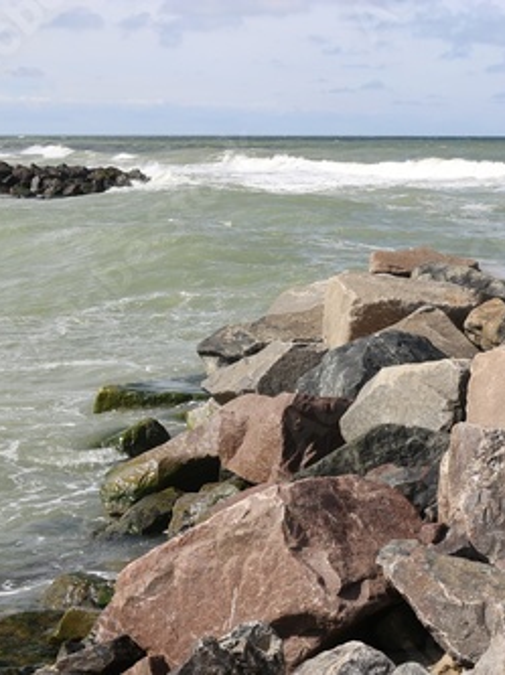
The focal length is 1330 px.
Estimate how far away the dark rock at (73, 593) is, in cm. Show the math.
Endpoints: (44, 591), (113, 589)
True size ≈ 27.2 cm
Size in pixels = √((113 − 44)² + (591 − 589)²) = 69 px
Distance from the camera = focal length × true size / size in pixels = 1330 × 27.2 / 69 = 524.3 cm
